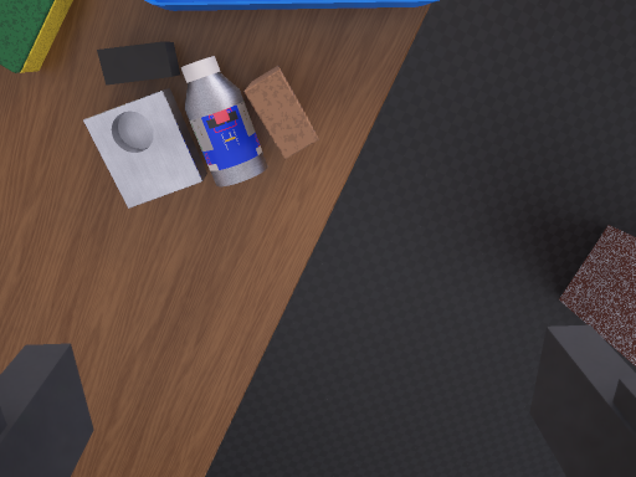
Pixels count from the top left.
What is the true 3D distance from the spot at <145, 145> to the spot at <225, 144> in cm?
8
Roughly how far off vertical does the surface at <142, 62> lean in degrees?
90
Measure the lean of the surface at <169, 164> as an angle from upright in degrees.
90
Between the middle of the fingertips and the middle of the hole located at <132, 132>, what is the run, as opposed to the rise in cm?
13
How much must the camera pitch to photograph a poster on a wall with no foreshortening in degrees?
69
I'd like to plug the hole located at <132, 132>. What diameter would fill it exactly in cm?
4
